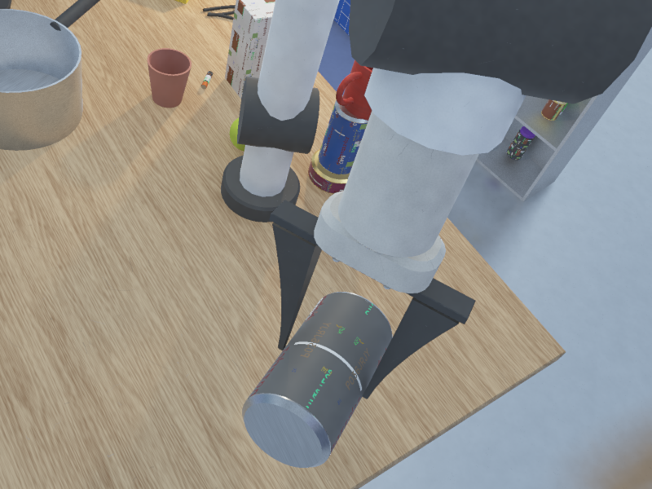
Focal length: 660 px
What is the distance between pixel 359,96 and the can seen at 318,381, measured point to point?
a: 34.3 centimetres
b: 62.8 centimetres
b: 62.8 centimetres
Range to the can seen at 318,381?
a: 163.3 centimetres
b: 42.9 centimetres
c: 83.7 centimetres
b: 42.9 centimetres
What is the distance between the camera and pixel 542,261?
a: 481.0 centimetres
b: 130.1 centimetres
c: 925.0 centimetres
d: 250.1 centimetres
d: 250.1 centimetres
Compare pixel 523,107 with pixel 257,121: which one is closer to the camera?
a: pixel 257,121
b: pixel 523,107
a: pixel 257,121
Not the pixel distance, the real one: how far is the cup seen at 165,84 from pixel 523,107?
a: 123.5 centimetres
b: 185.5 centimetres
b: 185.5 centimetres
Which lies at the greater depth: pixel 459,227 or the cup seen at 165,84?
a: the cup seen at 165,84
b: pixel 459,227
b: pixel 459,227
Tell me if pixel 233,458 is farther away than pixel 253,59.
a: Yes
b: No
b: No
